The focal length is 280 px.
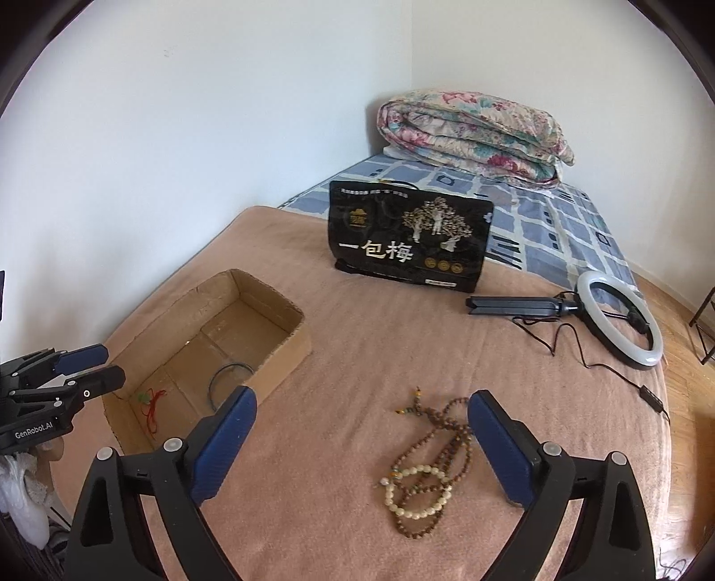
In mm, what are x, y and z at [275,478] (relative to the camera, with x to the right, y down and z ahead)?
(-84, 168, 229)

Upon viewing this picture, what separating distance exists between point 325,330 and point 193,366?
0.189 m

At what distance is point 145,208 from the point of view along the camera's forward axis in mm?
361

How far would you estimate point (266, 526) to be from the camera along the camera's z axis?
0.192m

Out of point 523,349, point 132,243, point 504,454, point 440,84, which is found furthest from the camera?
point 440,84

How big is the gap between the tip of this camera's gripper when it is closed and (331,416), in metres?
0.172

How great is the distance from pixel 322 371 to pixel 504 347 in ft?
0.796

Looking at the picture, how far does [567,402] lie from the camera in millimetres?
269

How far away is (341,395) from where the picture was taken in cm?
29.7

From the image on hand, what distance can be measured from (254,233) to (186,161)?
0.724 feet

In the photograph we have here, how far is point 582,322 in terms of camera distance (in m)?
0.360

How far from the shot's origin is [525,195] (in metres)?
0.774

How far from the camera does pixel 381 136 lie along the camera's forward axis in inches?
40.12

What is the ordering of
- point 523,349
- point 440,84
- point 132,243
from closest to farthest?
point 523,349 → point 132,243 → point 440,84

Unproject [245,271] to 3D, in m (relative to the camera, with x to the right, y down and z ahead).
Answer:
(-0.202, -0.070, 0.454)

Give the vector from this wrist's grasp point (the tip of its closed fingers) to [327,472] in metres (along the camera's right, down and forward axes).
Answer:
(-0.033, 0.123, 0.106)

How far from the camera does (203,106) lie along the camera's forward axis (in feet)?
1.184

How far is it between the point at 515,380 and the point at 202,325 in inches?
17.13

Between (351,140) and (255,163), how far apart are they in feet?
1.501

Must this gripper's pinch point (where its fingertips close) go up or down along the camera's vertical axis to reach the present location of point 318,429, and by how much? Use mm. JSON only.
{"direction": "down", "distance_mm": 89}

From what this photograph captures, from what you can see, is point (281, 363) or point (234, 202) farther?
point (234, 202)

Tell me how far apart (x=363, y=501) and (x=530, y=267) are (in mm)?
510

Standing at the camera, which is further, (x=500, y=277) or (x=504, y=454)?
(x=500, y=277)

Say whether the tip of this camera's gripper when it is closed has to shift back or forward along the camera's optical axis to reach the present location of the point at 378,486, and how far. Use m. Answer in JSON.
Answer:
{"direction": "forward", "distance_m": 0.096}

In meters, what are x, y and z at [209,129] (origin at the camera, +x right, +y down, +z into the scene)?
(-0.305, -0.366, 0.405)

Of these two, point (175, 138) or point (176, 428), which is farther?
point (175, 138)

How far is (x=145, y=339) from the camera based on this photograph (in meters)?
0.282
